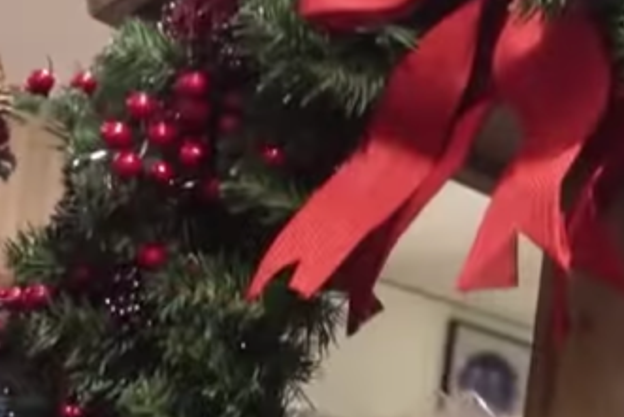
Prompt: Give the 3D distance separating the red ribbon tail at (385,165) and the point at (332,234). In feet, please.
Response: 0.2 ft

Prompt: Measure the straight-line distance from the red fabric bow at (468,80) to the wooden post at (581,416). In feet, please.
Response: 0.6 ft

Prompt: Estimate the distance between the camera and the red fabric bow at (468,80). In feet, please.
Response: 5.3 ft

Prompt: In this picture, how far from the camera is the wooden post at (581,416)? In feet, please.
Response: 5.3 ft

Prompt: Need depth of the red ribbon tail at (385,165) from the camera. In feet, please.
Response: 5.2 ft

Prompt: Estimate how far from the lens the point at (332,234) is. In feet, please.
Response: 5.1 ft

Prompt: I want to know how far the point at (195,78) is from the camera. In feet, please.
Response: 5.4 ft

